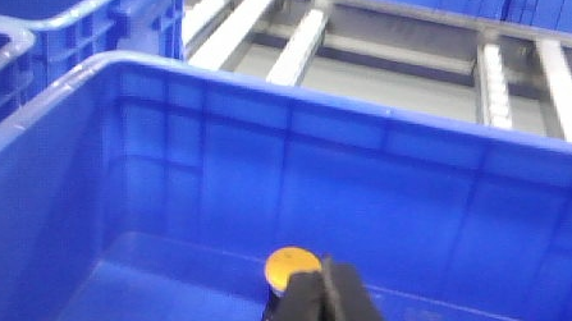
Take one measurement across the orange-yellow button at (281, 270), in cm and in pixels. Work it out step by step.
Physical size ≈ 3.6 cm
Edge pixels: (266, 280), (309, 253)
Size in the image = sqrt((309 - 266)^2 + (280 - 253)^2) = 51 px
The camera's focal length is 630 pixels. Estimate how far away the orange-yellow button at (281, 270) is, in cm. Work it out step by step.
Distance from the camera = focal length * physical size / size in the image = 630 * 3.6 / 51 = 44.5 cm
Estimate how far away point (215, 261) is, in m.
0.511
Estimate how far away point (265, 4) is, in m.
1.026
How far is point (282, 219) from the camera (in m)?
0.493
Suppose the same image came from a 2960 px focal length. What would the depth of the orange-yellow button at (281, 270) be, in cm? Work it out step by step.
Distance from the camera = focal length * physical size / size in the image = 2960 * 3.6 / 51 = 208.9 cm
